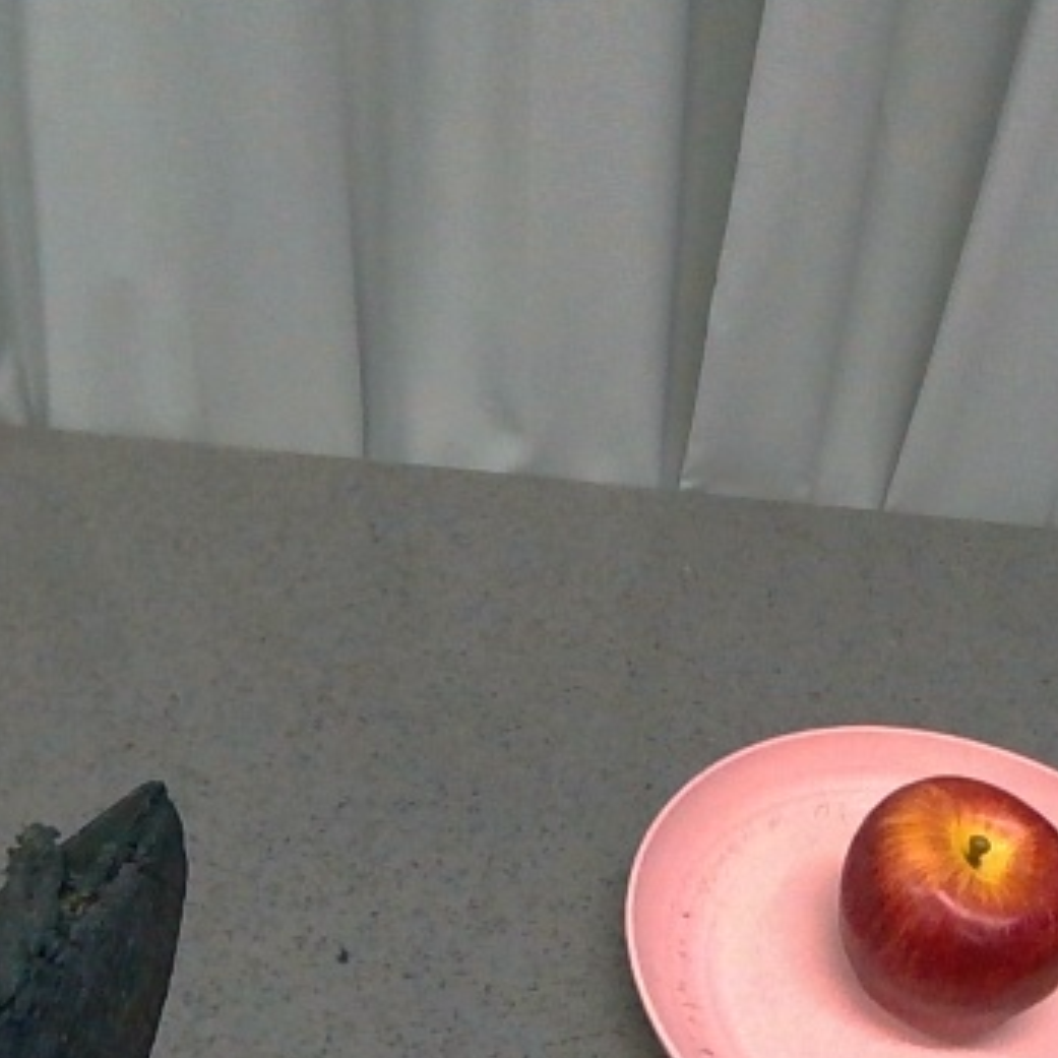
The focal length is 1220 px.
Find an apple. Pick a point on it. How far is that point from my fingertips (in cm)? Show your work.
Where the fingertips would meet: at (692, 828), depth: about 10.2 cm
Apple: at (958, 876), depth: about 38.7 cm
Forward = object depth - fingertip depth = 38.7 - 10.2 = 28.5 cm
Right of the fingertips: about 11.4 cm
Down from the fingertips: about 6.7 cm
Total distance = sqrt(forward^2 + right^2 + down^2) = sqrt(28.5^2 + 11.4^2 + 6.7^2) = 31.4 cm
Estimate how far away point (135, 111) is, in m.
0.66
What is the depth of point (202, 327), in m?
0.73
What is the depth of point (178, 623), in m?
0.61
